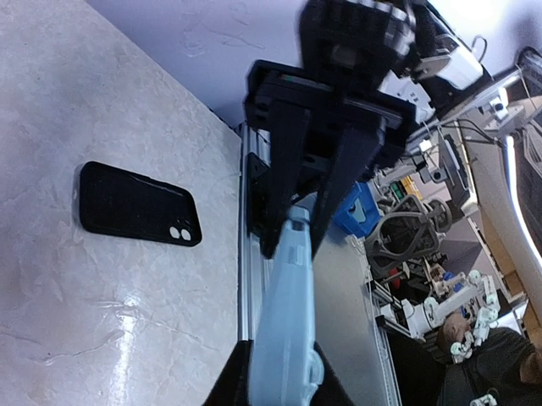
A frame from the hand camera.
Operator: I'd like the distance from the camera to the surface at [226, 243]. Tell me briefly.
Robot: Looks like 40.5 cm.
Operator: What's the depth of the phone case at [135, 203] in this frame? Tell me briefly.
Robot: I'd say 29.5 cm.
Operator: does the surface at [205, 82] exceed 40 cm in distance from the camera
Robot: Yes
